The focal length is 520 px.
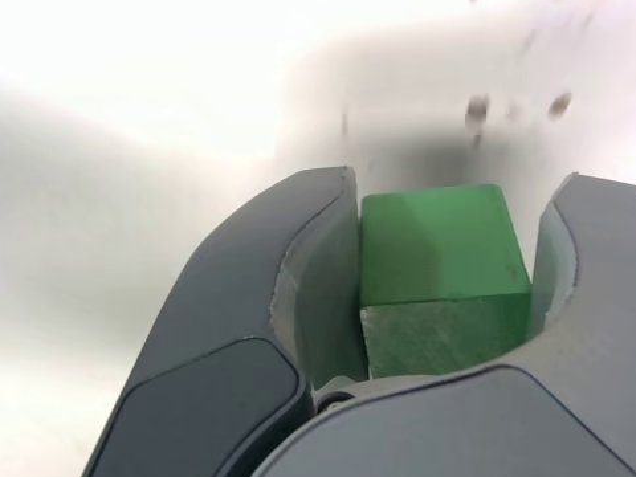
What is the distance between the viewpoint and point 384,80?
0.23 m

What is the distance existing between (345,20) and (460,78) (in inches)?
2.32

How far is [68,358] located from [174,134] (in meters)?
0.18

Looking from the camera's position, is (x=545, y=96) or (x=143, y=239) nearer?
(x=545, y=96)

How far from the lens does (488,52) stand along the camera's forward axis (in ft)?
0.74

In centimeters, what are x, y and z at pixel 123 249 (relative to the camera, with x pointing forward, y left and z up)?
(29.3, 10.6, -0.6)

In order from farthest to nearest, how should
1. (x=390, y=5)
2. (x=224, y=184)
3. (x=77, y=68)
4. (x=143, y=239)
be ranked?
(x=143, y=239) → (x=224, y=184) → (x=77, y=68) → (x=390, y=5)

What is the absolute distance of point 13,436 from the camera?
390 mm

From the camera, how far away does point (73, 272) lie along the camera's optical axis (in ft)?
0.99

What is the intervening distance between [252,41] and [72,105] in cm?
9.2

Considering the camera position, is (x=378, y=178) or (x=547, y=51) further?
(x=378, y=178)

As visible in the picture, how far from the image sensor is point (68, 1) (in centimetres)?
22.1

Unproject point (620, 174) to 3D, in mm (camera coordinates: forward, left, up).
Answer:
(256, -157, 33)

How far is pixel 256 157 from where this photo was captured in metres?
0.26

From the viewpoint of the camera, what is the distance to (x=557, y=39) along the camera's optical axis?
0.723 feet

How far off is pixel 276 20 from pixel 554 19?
12.2 cm

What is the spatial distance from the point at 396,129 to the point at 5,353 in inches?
11.12

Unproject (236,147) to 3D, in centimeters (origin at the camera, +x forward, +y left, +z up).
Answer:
(25.6, 4.0, 4.5)

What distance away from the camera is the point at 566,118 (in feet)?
0.79

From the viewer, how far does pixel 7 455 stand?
40.2cm

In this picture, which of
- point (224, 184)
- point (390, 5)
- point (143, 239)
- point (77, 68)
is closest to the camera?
point (390, 5)

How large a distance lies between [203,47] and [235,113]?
3.3 cm
